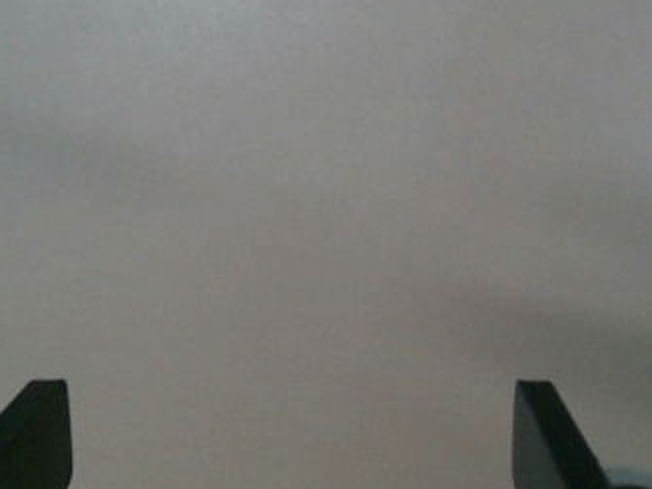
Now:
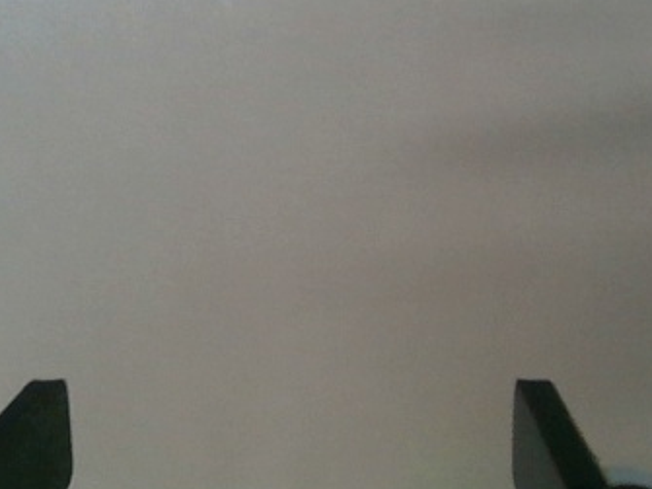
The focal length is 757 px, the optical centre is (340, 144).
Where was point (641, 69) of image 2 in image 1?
[636, 438]
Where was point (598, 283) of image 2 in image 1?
out of view
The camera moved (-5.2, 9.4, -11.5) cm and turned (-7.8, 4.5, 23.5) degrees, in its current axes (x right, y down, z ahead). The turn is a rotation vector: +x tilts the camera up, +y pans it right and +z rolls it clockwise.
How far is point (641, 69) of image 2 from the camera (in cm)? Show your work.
Match in image 1: (636, 438)
Lens distortion: small
With the camera's turn undone = (636, 438) rotated by (7.8, -4.5, -23.5) degrees = (629, 200)
Disparity in y = 200 - 69 = 131 px
Pixels from centre = 200 - 144 = 56 px
Depth = (focal length · move down - pixels from centre · move ahead) / disparity = (757 · 9.4 - 56 · (-11.5)) / 131 = (7115.8 - (-644)) / 131 = 7759.8 / 131 = 59.2 cm
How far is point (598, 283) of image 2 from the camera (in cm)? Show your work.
Match in image 1: out of view, so can't triangulate
Estimated depth ≈ 62.6 cm
